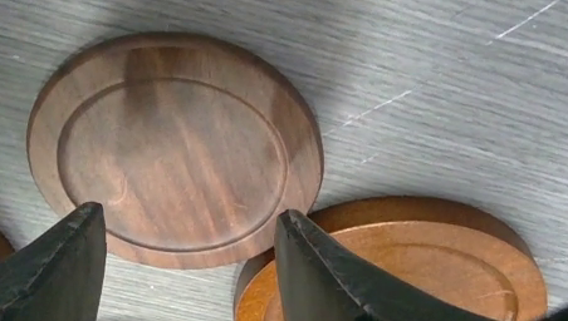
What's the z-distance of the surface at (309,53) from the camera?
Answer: I'd say 0.147 m.
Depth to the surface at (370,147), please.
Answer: Depth: 0.169 m.
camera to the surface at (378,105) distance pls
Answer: 0.160 m.
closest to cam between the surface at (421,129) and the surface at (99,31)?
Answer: That would be the surface at (99,31).
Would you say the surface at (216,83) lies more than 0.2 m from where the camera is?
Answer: nope
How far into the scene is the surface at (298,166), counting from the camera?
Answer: Approximately 0.164 m.
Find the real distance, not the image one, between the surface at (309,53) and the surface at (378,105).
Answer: roughly 0.027 m
